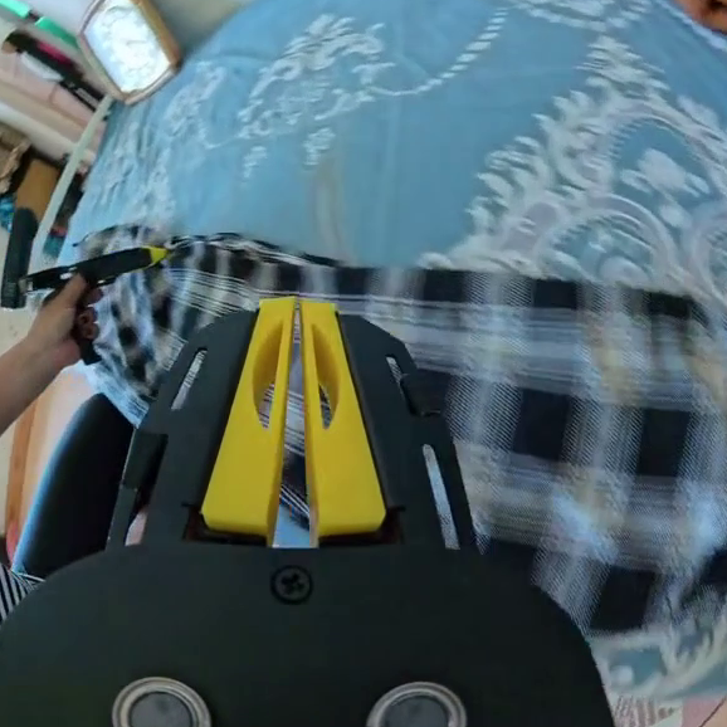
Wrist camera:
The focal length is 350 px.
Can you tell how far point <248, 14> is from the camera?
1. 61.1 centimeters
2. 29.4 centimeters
1. 61.1 centimeters
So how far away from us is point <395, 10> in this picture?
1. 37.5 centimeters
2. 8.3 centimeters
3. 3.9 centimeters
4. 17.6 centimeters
1. 37.5 centimeters
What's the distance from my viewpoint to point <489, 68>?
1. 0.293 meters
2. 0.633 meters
1. 0.293 meters
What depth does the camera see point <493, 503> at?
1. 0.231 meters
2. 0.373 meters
1. 0.231 meters
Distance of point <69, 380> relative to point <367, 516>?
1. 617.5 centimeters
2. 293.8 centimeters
2. 293.8 centimeters
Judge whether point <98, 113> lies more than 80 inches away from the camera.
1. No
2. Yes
1. No
